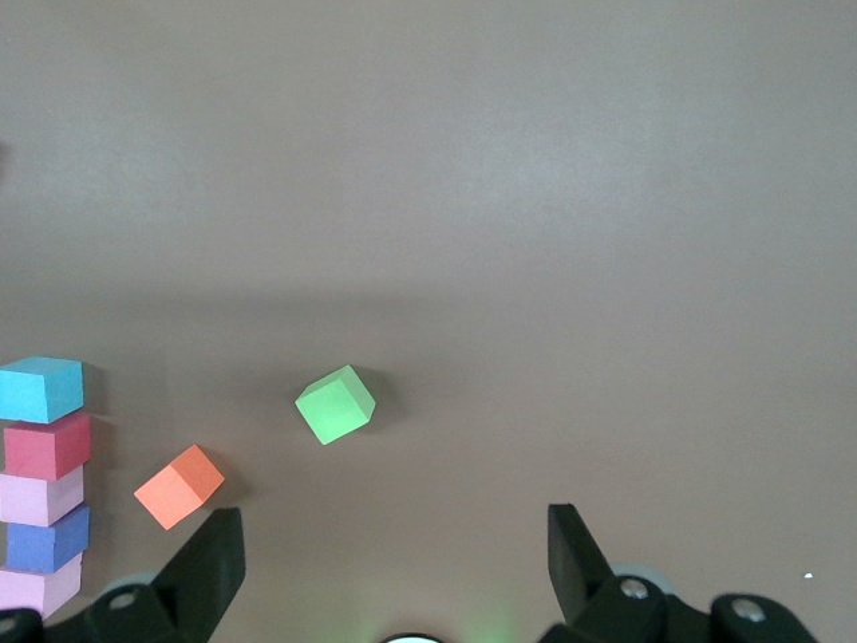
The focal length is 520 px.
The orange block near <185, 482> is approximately 0.059 m in width.
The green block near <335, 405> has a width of 0.072 m.
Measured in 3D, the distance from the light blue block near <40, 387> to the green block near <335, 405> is 0.339 m.
